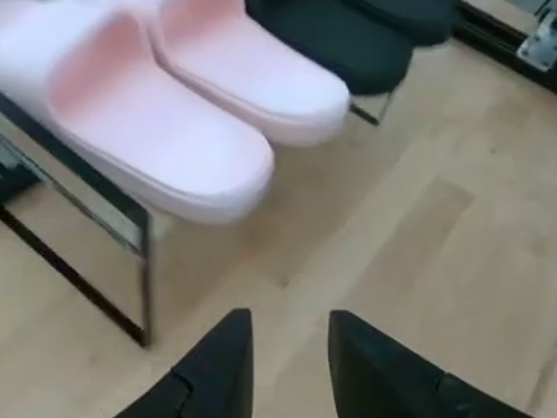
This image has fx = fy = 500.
Q1. i need the depth for the pink slide seen at [60, 52]
A rough figure will do. Reply in plain English.
A1. Its depth is about 30 cm.

Q2. How far sideways must you move the gripper to be aligned with the pink slide seen at [60, 52]? A rough figure will do. Reply in plain English.
A2. Close to 13 cm to the left.

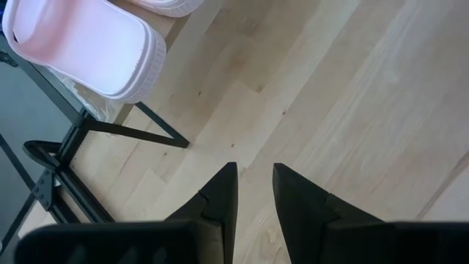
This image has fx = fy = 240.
Q3. i need the depth for the pink slide seen at [78, 37]
A rough figure will do. Reply in plain English.
A3. Its depth is about 23 cm.

Q4. How far sideways must you move the gripper to be aligned with the pink slide seen at [78, 37]? A rough figure will do. Reply in plain English.
A4. Close to 17 cm to the left.

